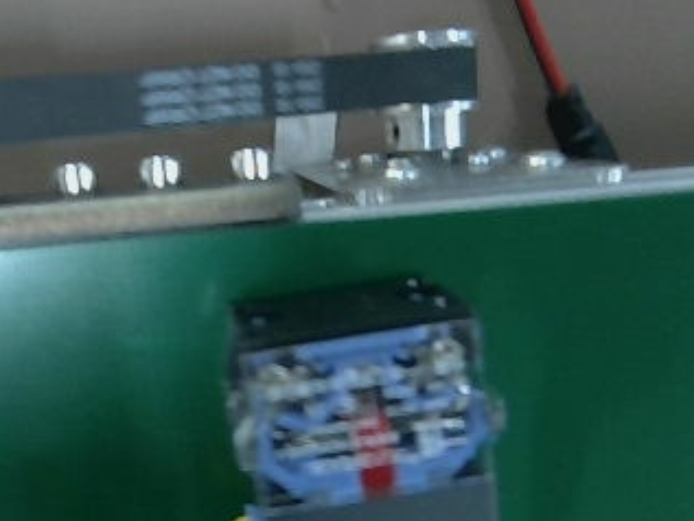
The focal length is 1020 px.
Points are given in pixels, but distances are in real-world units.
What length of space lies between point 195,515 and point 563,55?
13.7 centimetres

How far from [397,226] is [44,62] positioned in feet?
0.321

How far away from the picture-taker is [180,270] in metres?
0.159

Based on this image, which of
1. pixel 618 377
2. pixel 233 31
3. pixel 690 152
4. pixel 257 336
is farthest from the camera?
pixel 690 152

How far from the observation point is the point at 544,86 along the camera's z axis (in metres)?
0.239

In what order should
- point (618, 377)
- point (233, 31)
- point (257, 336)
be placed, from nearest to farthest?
point (257, 336)
point (618, 377)
point (233, 31)

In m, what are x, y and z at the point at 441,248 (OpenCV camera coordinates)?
(0.015, -0.002, 0.166)

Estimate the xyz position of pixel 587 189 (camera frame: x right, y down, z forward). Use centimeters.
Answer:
(3.9, -1.1, 17.0)

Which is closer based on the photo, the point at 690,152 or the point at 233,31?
the point at 233,31

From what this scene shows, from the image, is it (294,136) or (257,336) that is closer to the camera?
(257,336)

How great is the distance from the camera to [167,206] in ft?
0.517

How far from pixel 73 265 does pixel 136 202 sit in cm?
1.4

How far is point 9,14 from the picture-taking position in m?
0.214

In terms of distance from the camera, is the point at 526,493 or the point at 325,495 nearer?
the point at 325,495

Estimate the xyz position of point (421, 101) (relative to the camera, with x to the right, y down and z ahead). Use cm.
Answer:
(1.3, -2.9, 19.0)

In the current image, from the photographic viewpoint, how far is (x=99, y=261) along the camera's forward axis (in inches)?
6.14

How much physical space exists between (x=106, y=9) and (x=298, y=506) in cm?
12.2

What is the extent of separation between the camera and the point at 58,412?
0.521 feet

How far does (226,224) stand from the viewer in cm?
15.9

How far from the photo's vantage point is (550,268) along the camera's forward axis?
6.71 inches

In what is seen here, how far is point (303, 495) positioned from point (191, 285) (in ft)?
0.122

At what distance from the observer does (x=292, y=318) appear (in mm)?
155
